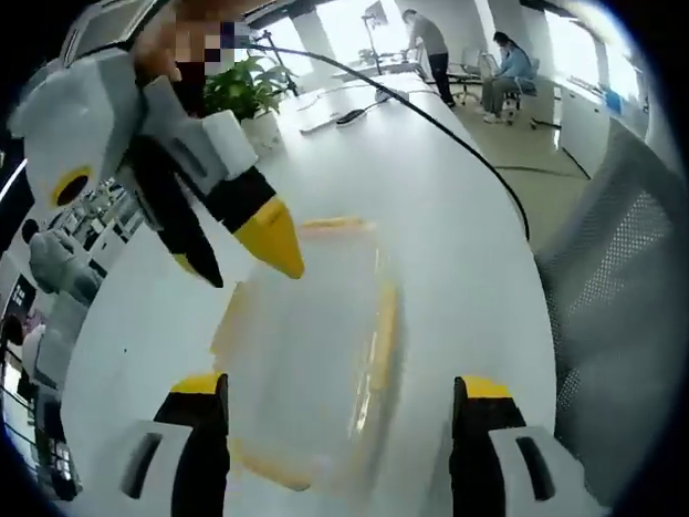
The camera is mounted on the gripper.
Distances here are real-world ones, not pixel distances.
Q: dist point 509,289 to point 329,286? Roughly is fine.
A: 18 cm
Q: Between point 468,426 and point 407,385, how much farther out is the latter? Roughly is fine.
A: 10 cm
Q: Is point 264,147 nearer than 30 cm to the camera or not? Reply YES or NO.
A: NO
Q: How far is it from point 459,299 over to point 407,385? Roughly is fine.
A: 9 cm
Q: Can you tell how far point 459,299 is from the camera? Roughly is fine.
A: 19 cm
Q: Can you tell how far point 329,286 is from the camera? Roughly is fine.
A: 24 cm
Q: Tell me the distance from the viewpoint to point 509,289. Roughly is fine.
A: 18 cm
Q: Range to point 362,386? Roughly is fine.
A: 16 cm
